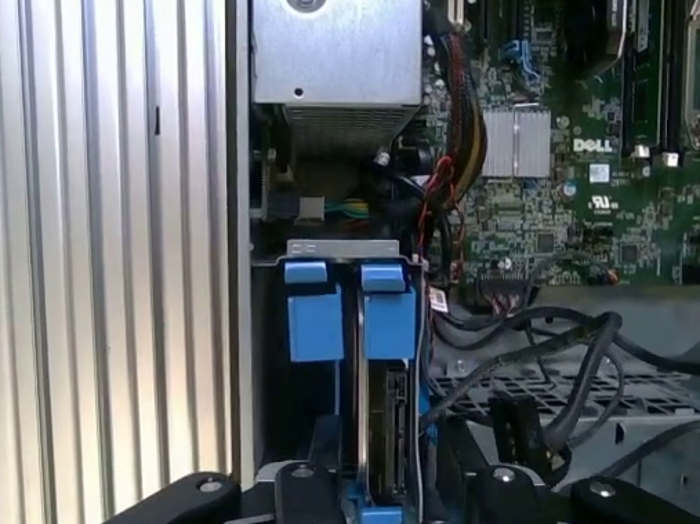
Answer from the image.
(1) Check whether the point at x=152, y=264 lies at a greater depth than the disk at x=387, y=430. Answer yes or no.
Solution: Yes
(2) If I'm looking through this camera, how far away is the point at x=275, y=233? Round it.
Solution: 0.24 m
(3) Distance, the disk at x=387, y=430 to the point at x=152, y=264? Round it.
Solution: 0.21 m
(4) The point at x=323, y=333 is it farther from camera than the point at x=631, y=451? Answer yes or no.
Solution: No
(5) i need the depth for the point at x=406, y=88
Round it.
Solution: 0.20 m
(6) please estimate depth for the point at x=321, y=29
Round it.
Solution: 0.20 m
(7) Give the depth of the point at x=83, y=457 relative to the camera. Round it.
Solution: 0.35 m
